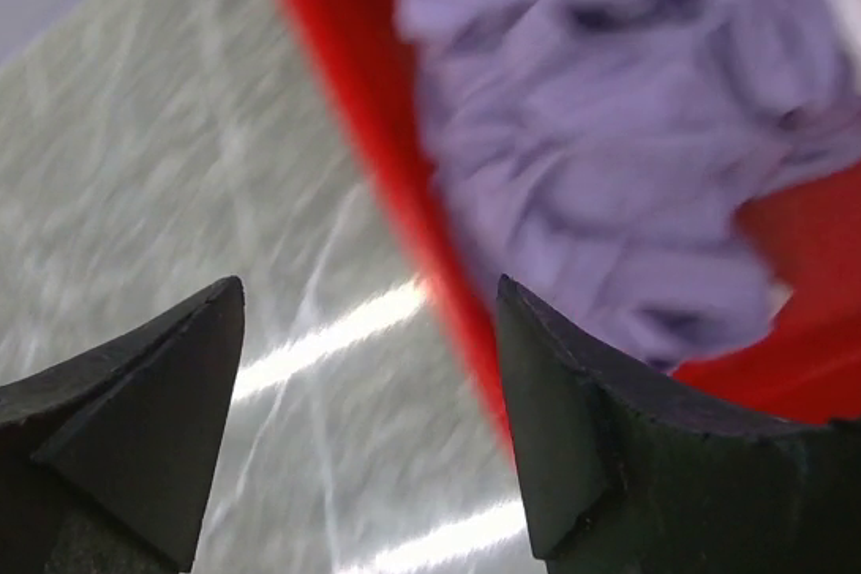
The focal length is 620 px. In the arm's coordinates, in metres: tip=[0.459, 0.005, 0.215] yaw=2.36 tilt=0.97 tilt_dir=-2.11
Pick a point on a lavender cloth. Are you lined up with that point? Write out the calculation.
Lavender cloth: pixel (626, 78)
Where the gripper would land if lowered vertically: (477, 275)
Gap right in the picture ≈ 0.063 m
Gap up in the picture ≈ 0.080 m
Picture right, in the arm's axes = (cos(yaw), sin(yaw)) = (cos(2.36), sin(2.36)) = (-0.710, 0.704)
Picture up, in the arm's axes = (-sin(yaw), cos(yaw)) = (-0.704, -0.710)
Move = gap right × picture right + gap up × picture up = 0.063 × (-0.710, 0.704) + 0.080 × (-0.704, -0.710) = (-0.101, -0.012) m
Goal = tip + move = (0.459, 0.005) + (-0.101, -0.012) = (0.358, -0.007) m
Length of the move = √((-0.101)² + (-0.012)²) = 0.102 m
Lined up (within 0.02 m)? 0.102 ≥ 0.02, so no
